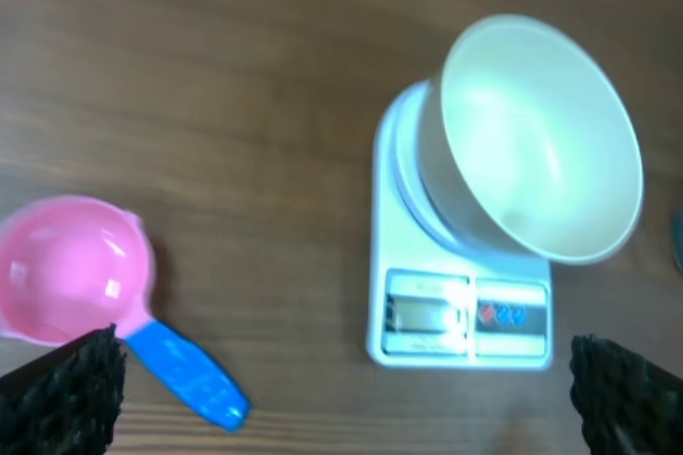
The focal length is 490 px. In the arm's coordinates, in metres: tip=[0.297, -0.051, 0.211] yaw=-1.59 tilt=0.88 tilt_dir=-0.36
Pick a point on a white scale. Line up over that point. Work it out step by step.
White scale: pixel (461, 296)
Where the gripper would land: (220, 364)
Gap right in the image ≈ 0.162 m
Gap up in the image ≈ 0.048 m
Image right, in the arm's axes = (cos(yaw), sin(yaw)) = (cos(-1.59), sin(-1.59)) = (-0.019, -1.000)
Image up, in the arm's axes = (-sin(yaw), cos(yaw)) = (1.000, -0.019)
Move = gap right · image right + gap up · image up = 0.162 · (-0.019, -1.000) + 0.048 · (1.000, -0.019) = (0.045, -0.163) m
Goal = tip + move = (0.297, -0.051) + (0.045, -0.163) = (0.342, -0.214) m
Length of the move = √(0.045² + (-0.163)²) = 0.169 m
Already lined up (within 0.02 m)? 0.169 ≥ 0.02, so no
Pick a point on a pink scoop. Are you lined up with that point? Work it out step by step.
Pink scoop: pixel (66, 266)
Where the gripper would land: (220, 364)
Gap right in the image ≈ -0.088 m
Gap up in the image ≈ 0.050 m
Image right, in the arm's axes = (cos(yaw), sin(yaw)) = (cos(-1.59), sin(-1.59)) = (-0.019, -1.000)
Image up, in the arm's axes = (-sin(yaw), cos(yaw)) = (1.000, -0.019)
Move = gap right · image right + gap up · image up = -0.088 · (-0.019, -1.000) + 0.050 · (1.000, -0.019) = (0.052, 0.087) m
Goal = tip + move = (0.297, -0.051) + (0.052, 0.087) = (0.349, 0.036) m
Length of the move = √(0.052² + 0.087²) = 0.101 m
Lined up (within 0.02 m)? 0.101 ≥ 0.02, so no
